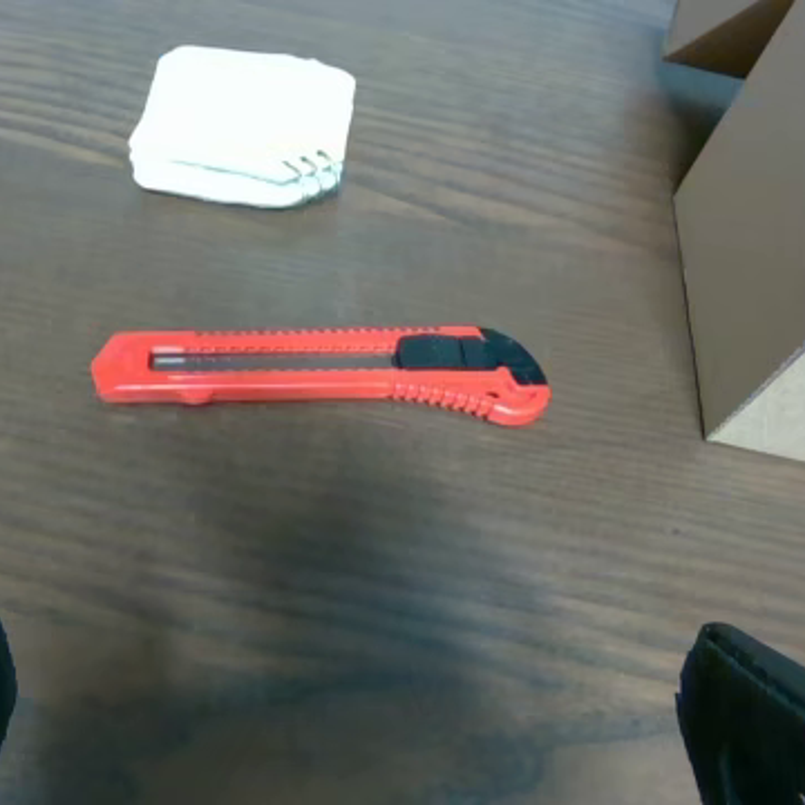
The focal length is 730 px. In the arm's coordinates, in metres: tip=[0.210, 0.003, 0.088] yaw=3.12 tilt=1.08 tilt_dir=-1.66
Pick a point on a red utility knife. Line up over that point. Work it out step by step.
Red utility knife: pixel (463, 370)
Spot straight below the gripper: (284, 777)
Error right in the picture ≈ 0.051 m
Error up in the picture ≈ 0.121 m
Picture right, in the arm's axes = (cos(yaw), sin(yaw)) = (cos(3.12), sin(3.12)) = (-1.000, 0.022)
Picture up, in the arm's axes = (-sin(yaw), cos(yaw)) = (-0.022, -1.000)
Move = error right × picture right + error up × picture up = 0.051 × (-1.000, 0.022) + 0.121 × (-0.022, -1.000) = (-0.054, -0.120) m
Goal = tip + move = (0.210, 0.003) + (-0.054, -0.120) = (0.156, -0.117) m
Distance to move = √((-0.054)² + (-0.120)²) = 0.132 m
Already lined up (within 0.02 m)? 0.132 ≥ 0.02, so no
